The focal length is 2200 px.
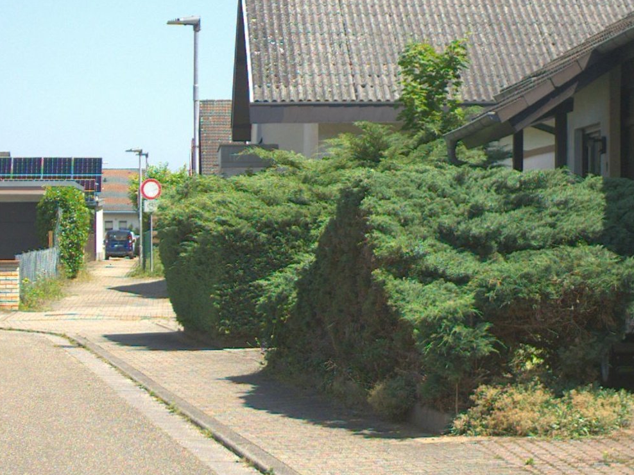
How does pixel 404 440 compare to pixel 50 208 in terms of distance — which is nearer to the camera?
pixel 404 440

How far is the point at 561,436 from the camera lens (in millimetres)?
15424

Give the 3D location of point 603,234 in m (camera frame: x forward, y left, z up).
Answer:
(18.18, -2.35, 0.02)

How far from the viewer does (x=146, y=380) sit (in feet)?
73.2

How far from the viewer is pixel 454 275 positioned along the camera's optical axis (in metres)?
17.0

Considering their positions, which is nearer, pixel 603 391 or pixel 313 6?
pixel 603 391

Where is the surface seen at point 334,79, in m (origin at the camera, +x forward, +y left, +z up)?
(45.11, -0.34, 3.22)

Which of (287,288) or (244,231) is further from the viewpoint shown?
(244,231)

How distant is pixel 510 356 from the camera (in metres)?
17.3

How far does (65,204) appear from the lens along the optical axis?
58.0 m

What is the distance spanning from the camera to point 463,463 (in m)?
14.2

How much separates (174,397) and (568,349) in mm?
5026

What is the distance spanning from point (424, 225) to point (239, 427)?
7.37ft

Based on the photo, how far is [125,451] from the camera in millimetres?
15214

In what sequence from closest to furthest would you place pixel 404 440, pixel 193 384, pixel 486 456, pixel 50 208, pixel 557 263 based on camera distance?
pixel 486 456 → pixel 404 440 → pixel 557 263 → pixel 193 384 → pixel 50 208

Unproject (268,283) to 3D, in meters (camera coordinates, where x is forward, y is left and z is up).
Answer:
(26.68, 0.59, -0.56)

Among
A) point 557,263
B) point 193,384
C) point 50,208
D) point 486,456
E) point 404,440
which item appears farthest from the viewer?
point 50,208

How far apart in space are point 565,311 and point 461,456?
1.58m

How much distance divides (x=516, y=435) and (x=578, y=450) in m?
0.87

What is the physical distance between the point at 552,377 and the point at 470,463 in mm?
1860

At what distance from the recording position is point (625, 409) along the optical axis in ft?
51.8

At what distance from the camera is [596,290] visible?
15.6 meters

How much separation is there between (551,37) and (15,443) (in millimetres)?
32695
